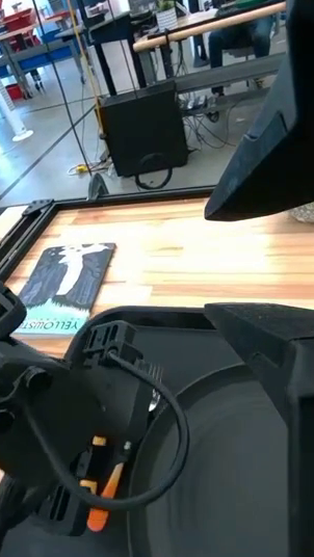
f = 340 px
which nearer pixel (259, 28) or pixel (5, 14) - Pixel (259, 28).
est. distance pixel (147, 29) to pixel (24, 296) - 3.0 meters.
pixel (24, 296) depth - 0.6 meters.
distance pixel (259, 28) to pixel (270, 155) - 2.9 meters.
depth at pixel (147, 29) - 2.8 meters.
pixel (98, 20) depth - 2.7 meters.
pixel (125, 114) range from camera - 2.4 meters.
